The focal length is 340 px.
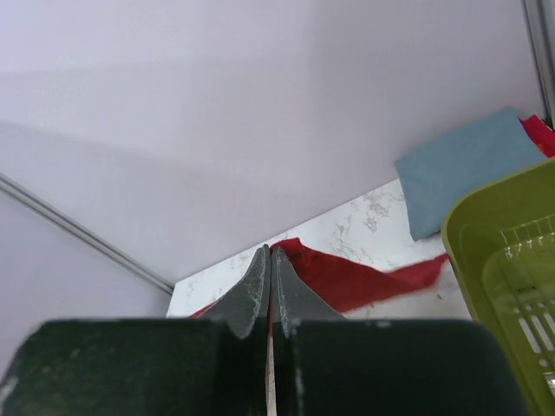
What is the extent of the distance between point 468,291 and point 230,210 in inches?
25.94

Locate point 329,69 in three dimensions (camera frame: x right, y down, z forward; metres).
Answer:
(0.108, -0.278, 0.675)

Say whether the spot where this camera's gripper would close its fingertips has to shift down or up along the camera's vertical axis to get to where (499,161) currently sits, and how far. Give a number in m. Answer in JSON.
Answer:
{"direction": "up", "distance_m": 0.107}

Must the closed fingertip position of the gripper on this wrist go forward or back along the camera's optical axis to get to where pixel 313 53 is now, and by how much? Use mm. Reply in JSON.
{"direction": "forward", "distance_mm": 504}

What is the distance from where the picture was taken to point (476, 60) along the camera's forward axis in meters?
0.647

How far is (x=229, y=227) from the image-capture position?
3.299ft

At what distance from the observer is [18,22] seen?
64.0 cm

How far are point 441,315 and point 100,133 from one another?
821mm

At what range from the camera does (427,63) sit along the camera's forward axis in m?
0.656

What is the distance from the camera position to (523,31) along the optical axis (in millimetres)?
610

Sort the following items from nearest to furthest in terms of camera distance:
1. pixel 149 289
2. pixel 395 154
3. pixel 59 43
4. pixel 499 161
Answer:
1. pixel 499 161
2. pixel 59 43
3. pixel 395 154
4. pixel 149 289

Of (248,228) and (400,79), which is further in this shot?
(248,228)

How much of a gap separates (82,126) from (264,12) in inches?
19.55

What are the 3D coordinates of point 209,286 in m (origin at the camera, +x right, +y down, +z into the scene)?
(-0.207, 0.242, 1.058)

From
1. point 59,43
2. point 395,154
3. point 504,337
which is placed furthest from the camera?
point 395,154

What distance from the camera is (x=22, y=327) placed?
81.9 cm

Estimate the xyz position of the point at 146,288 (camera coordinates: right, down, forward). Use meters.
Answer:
(-0.444, 0.271, 1.156)

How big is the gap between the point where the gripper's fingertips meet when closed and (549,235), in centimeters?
58.2

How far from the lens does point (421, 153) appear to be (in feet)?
2.462

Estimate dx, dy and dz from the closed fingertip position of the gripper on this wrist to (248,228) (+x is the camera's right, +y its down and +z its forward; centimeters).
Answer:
(-7.9, 3.7, 85.6)

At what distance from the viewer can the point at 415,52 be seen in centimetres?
64.3

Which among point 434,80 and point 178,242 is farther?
point 178,242

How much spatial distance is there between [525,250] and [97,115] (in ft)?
2.905

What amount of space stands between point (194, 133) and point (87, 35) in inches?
10.87

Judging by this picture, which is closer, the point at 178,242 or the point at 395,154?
the point at 395,154

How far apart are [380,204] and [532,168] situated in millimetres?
391

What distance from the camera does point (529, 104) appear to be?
702mm
